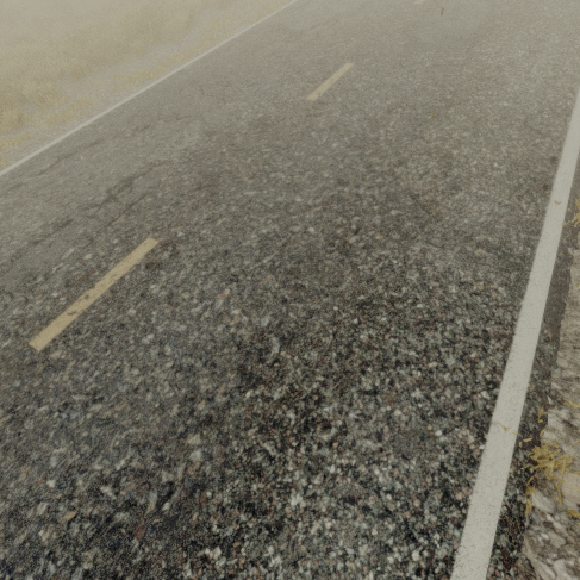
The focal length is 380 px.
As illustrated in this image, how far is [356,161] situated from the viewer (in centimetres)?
466

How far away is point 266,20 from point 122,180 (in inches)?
273

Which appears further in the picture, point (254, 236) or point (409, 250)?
point (254, 236)

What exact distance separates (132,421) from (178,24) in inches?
393

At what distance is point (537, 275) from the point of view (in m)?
3.41

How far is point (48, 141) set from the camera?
260 inches

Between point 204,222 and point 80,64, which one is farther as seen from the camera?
point 80,64

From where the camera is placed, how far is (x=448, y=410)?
2785 mm

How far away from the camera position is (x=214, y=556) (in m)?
2.40

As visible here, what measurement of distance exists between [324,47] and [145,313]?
259 inches

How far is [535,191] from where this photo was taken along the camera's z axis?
4067 mm

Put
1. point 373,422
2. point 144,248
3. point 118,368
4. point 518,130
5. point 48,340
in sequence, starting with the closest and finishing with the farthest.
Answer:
point 373,422 < point 118,368 < point 48,340 < point 144,248 < point 518,130

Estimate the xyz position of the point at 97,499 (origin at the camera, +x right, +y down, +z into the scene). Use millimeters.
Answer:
(-1269, 1365, 2648)

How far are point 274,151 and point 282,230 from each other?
5.16 ft

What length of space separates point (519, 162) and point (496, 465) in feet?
11.5

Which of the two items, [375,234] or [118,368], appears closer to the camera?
[118,368]

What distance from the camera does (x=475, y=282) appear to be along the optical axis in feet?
11.2

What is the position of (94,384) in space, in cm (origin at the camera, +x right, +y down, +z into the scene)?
(-158, 75, 317)

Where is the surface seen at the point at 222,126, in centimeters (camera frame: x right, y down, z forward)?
(-104, -251, 564)

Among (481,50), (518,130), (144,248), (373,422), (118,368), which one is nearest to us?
(373,422)

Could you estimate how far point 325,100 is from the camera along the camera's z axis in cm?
575

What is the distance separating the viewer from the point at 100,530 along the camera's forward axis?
2.54m

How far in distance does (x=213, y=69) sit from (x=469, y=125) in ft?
16.8
